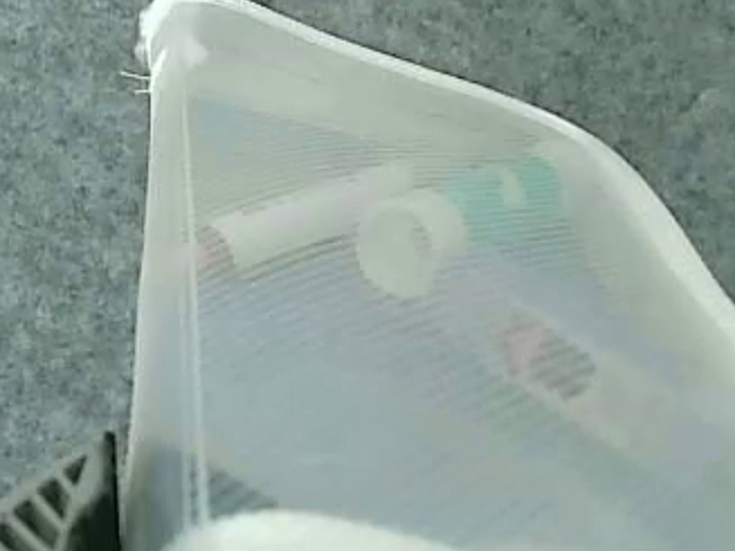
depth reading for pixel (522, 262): 28.1 cm
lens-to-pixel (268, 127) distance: 27.2 cm
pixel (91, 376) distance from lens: 26.6 cm
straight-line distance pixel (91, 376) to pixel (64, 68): 8.3 cm
